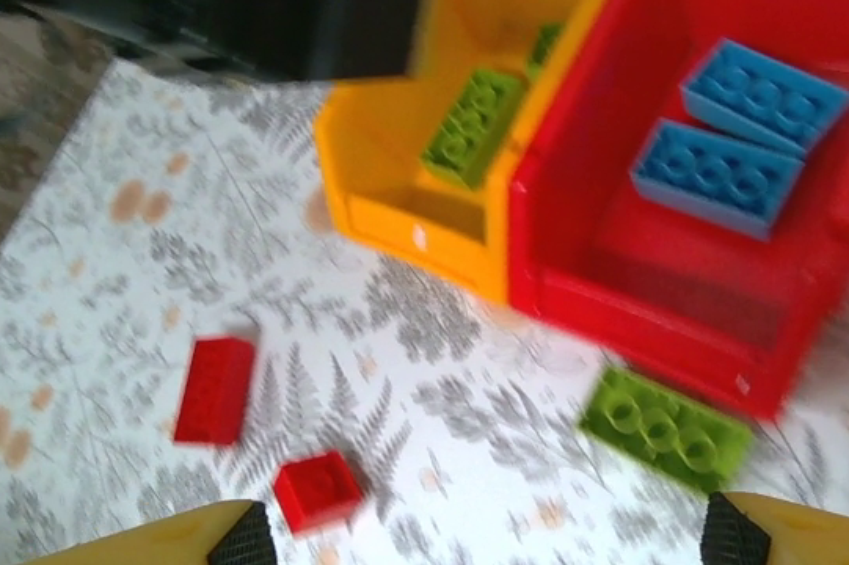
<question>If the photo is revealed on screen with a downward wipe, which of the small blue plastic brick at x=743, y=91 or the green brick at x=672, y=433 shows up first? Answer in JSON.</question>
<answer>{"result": "the small blue plastic brick"}</answer>
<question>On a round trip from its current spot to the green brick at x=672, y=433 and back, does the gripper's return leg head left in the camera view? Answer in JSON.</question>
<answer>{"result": "yes"}</answer>
